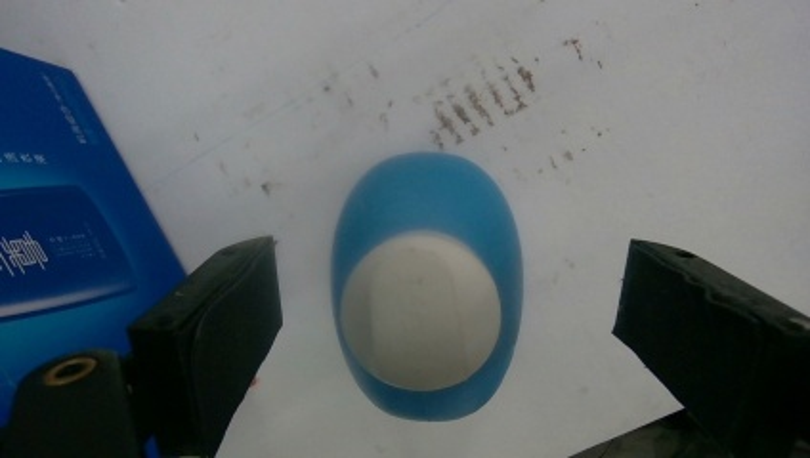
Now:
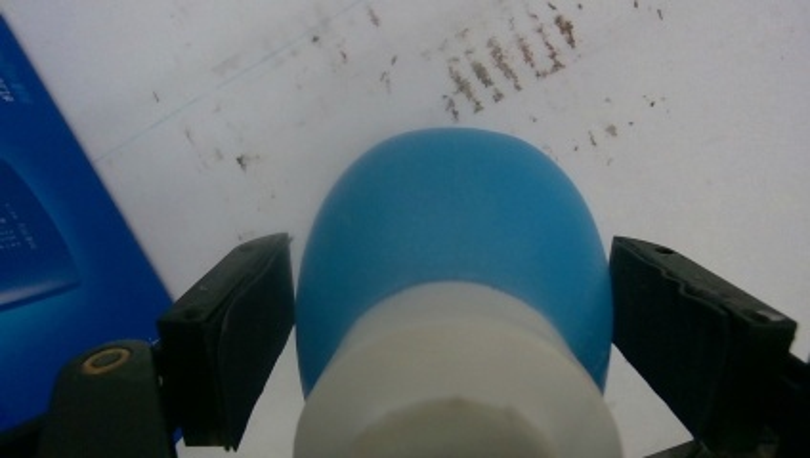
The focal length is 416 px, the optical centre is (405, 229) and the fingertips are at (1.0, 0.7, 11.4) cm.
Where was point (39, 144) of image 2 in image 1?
[103, 176]
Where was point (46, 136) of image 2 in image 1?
[108, 170]
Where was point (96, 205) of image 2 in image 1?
[145, 226]
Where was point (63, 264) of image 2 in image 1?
[125, 272]
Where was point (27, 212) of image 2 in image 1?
[98, 229]
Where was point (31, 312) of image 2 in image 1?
[99, 309]
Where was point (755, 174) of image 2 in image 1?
[687, 188]
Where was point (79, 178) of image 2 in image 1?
[132, 204]
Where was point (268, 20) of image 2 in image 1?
[289, 75]
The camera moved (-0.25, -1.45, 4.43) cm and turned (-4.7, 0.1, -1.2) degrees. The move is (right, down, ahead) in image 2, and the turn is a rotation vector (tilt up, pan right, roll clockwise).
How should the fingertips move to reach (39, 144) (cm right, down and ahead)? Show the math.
Same point in image 1: (103, 176)
Lens distortion: small
With the camera's turn undone = (103, 176) rotated by (4.7, -0.1, 1.2) degrees = (99, 134)
Shift in x = 99 - 39 = 60 px
Pixels from centre = 99 - 405 = -306 px
Depth = (focal length × move right - pixels from centre × move ahead) / shift = (416 × (-0.25) - (-306) × 4.43) / 60 = (-104 - (-1355.58)) / 60 = 1251.58 / 60 = 20.9 cm
Right of the camera ≈ -18.6 cm
Down from the camera ≈ -4.4 cm
From the fingertips = (right, down, depth) - fingertips = (-18.6, -4.4, 20.9) - (1.0, 0.7, 11.4) = (-19.6, -5.1, 9.5) cm
If I closed now, would that point be between the fingertips? no
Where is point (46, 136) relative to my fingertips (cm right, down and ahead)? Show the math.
Same point in image 1: (108, 170)
Lens distortion: small
With the camera's turn undone = (108, 170) rotated by (4.7, -0.1, 1.2) degrees = (104, 128)
Shift in x = 104 - 46 = 58 px
Pixels from centre = 104 - 405 = -301 px
Depth = (focal length × move right - pixels from centre × move ahead) / shift = (416 × (-0.25) - (-301) × 4.43) / 58 = (-104 - (-1333.43)) / 58 = 1229.43 / 58 = 21.2 cm
Right of the camera ≈ -18.5 cm
Down from the camera ≈ -4.8 cm
From the fingertips = (right, down, depth) - fingertips = (-18.5, -4.8, 21.2) - (1.0, 0.7, 11.4) = (-19.5, -5.5, 9.8) cm
If I closed now, would that point be between the fingertips? no
